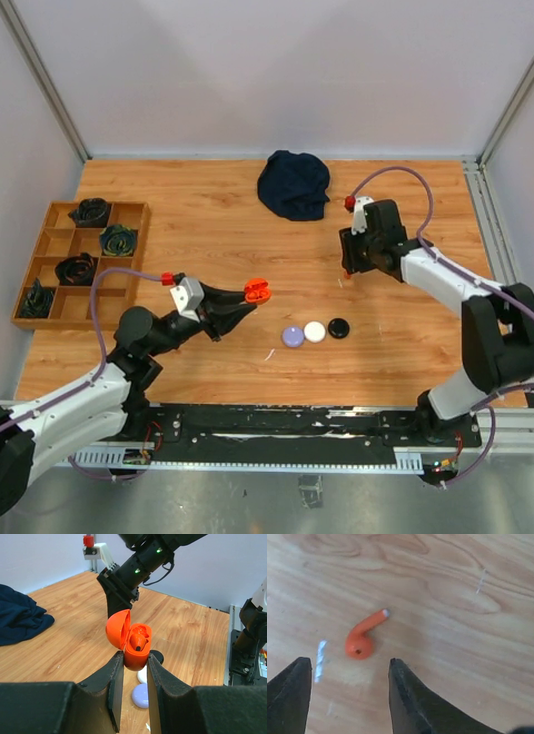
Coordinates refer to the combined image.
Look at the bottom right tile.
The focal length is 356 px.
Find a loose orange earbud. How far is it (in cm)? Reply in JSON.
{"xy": [362, 637], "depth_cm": 20.1}
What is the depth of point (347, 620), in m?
0.20
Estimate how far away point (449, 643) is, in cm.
20.2
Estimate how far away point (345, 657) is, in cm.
20.8
